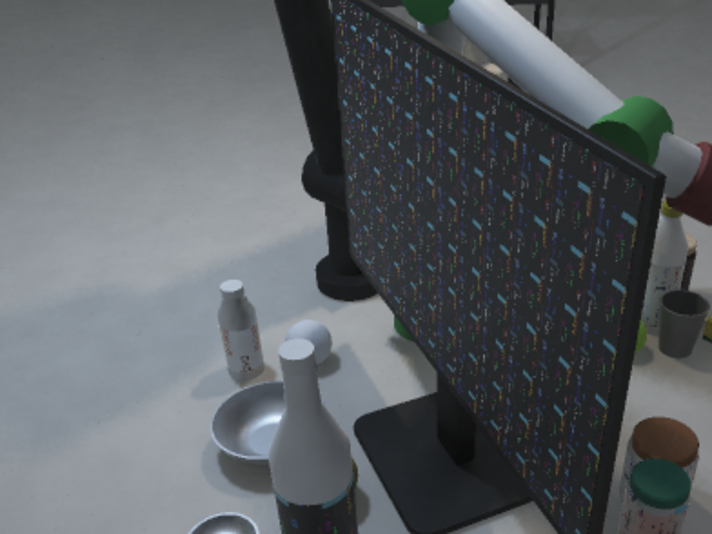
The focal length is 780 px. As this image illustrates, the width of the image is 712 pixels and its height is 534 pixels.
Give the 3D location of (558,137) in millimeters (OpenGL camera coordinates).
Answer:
(142, 91, -537)

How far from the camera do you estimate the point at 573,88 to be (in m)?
0.79

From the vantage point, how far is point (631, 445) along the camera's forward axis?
0.84 metres

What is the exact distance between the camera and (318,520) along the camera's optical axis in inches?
28.36

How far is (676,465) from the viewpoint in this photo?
76.8 cm

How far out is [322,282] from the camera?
127.3cm

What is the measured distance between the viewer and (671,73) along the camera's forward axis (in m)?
2.18

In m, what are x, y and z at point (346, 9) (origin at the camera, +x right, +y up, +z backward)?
(-0.009, 0.288, -0.901)

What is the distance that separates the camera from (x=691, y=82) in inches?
83.12

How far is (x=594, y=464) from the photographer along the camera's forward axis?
585mm

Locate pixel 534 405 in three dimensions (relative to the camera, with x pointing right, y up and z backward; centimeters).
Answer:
(15.7, -12.2, -66.3)

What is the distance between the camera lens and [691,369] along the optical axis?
1.06m
